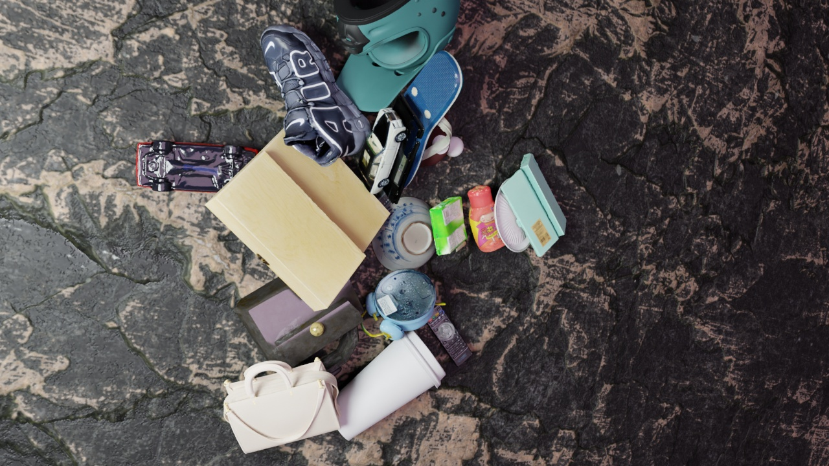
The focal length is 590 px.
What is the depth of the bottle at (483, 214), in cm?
123.0
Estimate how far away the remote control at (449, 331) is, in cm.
124.9
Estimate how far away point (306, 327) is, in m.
1.022
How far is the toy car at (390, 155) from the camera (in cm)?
103.5
